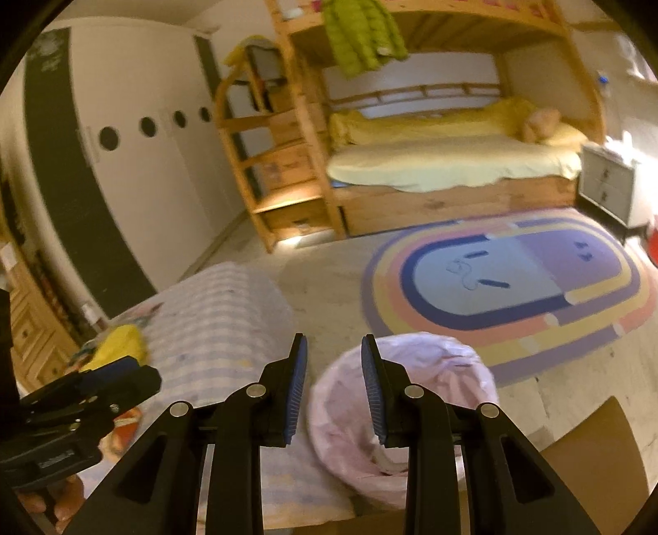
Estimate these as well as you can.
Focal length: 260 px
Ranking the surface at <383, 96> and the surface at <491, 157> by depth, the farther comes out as the surface at <383, 96>.
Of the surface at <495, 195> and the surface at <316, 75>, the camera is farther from the surface at <316, 75>.
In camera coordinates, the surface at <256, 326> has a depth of 14.9 inches.
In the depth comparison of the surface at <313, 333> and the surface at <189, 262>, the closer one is the surface at <313, 333>.
